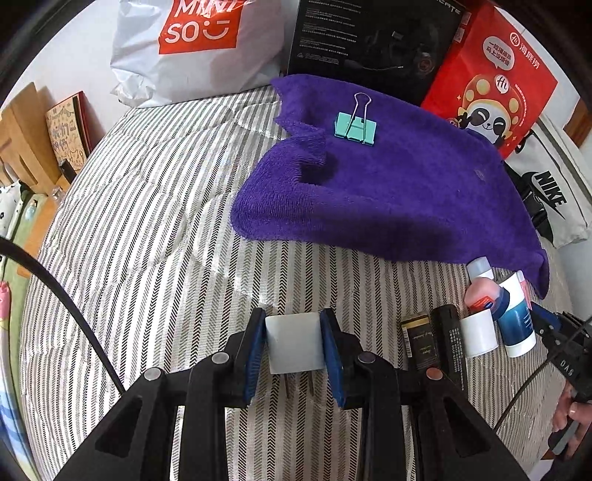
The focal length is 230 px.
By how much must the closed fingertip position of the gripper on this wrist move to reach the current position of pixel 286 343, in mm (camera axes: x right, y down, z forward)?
(-2, 4, -33)

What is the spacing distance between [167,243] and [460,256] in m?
0.23

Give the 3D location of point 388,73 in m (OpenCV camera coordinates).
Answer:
(0.133, -0.253, 0.215)

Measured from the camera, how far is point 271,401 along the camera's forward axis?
10.5 cm

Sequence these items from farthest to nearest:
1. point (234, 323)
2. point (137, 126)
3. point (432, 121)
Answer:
1. point (432, 121)
2. point (137, 126)
3. point (234, 323)

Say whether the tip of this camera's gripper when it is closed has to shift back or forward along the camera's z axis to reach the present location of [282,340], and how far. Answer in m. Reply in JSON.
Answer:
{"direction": "back", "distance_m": 0.032}

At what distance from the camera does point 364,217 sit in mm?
129

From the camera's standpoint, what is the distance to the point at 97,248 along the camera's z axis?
0.413 ft

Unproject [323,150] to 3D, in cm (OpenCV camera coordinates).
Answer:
(2.2, -7.6, 14.9)

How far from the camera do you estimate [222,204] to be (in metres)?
0.15

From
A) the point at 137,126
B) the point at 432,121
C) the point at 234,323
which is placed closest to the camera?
the point at 234,323

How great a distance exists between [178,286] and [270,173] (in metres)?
0.09

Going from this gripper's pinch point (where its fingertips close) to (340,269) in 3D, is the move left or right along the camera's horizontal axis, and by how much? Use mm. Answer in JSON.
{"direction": "right", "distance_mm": 32}

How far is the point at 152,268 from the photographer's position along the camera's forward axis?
5.08 inches

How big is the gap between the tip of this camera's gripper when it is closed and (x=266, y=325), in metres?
0.03

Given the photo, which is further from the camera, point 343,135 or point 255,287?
point 343,135

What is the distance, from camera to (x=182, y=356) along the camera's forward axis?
4.27 inches

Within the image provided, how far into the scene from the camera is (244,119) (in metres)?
0.21

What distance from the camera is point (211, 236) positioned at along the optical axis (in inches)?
5.67

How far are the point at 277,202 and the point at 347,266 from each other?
0.202ft

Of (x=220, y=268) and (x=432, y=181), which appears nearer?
(x=220, y=268)

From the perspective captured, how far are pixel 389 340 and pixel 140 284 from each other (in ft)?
0.54

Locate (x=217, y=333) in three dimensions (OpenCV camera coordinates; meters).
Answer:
(-0.042, 0.043, 0.119)

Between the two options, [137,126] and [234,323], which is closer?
[234,323]

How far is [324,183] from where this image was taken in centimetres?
16.6

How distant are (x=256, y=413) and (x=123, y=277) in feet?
0.40

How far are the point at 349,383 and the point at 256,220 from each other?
107mm
